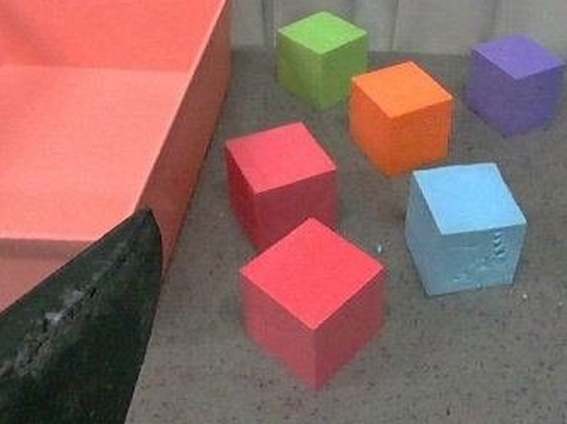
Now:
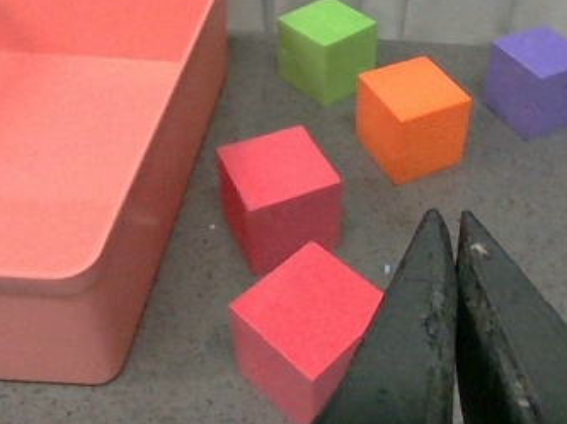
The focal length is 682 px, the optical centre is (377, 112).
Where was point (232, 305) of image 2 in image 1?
[242, 270]
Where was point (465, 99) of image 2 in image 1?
[448, 98]
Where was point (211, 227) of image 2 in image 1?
[220, 215]
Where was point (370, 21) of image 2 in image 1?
[362, 31]
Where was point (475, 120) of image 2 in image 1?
[459, 120]
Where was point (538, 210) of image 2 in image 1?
[516, 197]
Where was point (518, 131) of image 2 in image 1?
[498, 129]
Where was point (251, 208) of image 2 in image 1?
[256, 191]
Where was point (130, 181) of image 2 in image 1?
[152, 164]
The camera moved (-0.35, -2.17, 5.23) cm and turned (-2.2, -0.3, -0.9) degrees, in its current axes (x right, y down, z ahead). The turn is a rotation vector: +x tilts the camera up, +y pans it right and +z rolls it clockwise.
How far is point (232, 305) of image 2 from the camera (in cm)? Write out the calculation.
Match in image 1: (242, 270)
Lens distortion: small
With the camera's turn undone = (242, 270) rotated by (2.2, 0.3, 0.9) degrees = (245, 240)
Parallax in y = 240 - 305 = -65 px
Pixels from centre = 240 - 112 = 128 px
Depth = (focal length * move down - pixels from centre * move ahead) / parallax = (682 * (-2.17) - 128 * 5.23) / (-65) = (-1479.94 - 669.44) / (-65) = -2149.38 / (-65) = 33.1 cm
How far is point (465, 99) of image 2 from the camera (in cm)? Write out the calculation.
Match in image 1: (448, 98)
Lens distortion: small
With the camera's turn undone = (448, 98) rotated by (2.2, 0.3, 0.9) degrees = (452, 73)
Parallax in y = 73 - 99 = -26 px
Pixels from centre = 73 - 112 = -39 px
Depth = (focal length * move down - pixels from centre * move ahead) / parallax = (682 * (-2.17) - (-39) * 5.23) / (-26) = (-1479.94 - (-203.97)) / (-26) = -1275.97 / (-26) = 49.1 cm
